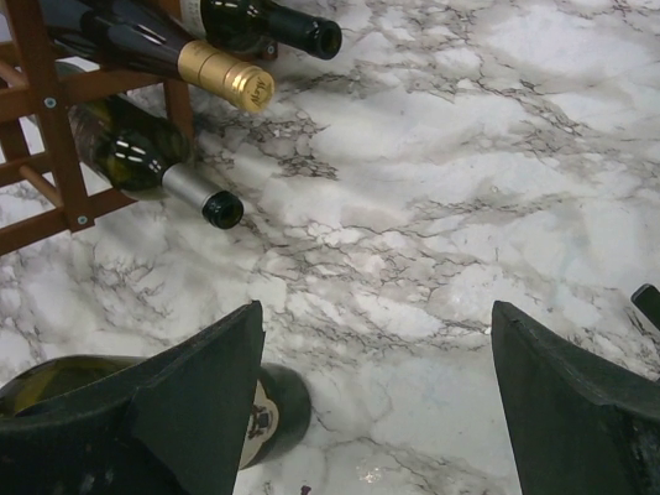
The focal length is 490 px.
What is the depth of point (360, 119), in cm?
44.5
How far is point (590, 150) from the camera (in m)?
0.361
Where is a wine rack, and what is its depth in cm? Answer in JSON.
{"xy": [32, 89], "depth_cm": 34.6}
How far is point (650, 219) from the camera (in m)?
0.333
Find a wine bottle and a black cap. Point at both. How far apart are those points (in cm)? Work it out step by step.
Wine bottle: at (131, 147), depth ≈ 39.2 cm
Black cap: at (224, 209), depth ≈ 36.2 cm
Difference across the image ≈ 10.2 cm
Depth difference = 39.2 - 36.2 = 3.0 cm
Straight-line distance = √(difference across the image² + depth difference²) = √(10.2² + 3.0²) = 10.6 cm
